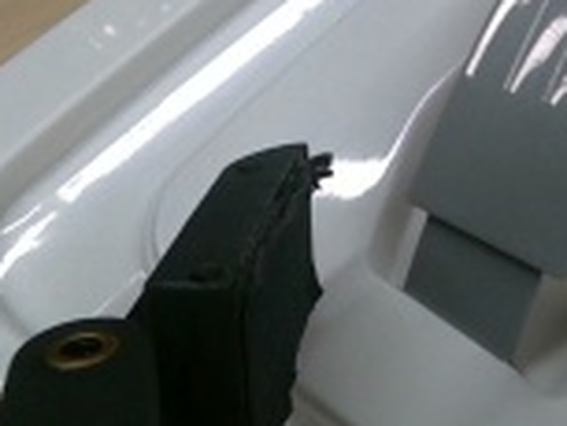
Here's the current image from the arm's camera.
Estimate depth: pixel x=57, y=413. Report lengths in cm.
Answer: Approx. 6.6 cm.
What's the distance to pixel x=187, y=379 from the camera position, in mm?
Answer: Approx. 77 mm.
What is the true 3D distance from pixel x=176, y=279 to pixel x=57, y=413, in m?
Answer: Approx. 0.015 m.
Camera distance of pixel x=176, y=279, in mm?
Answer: Approx. 76 mm.
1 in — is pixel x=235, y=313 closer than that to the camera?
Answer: No.
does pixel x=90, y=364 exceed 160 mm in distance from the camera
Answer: No.
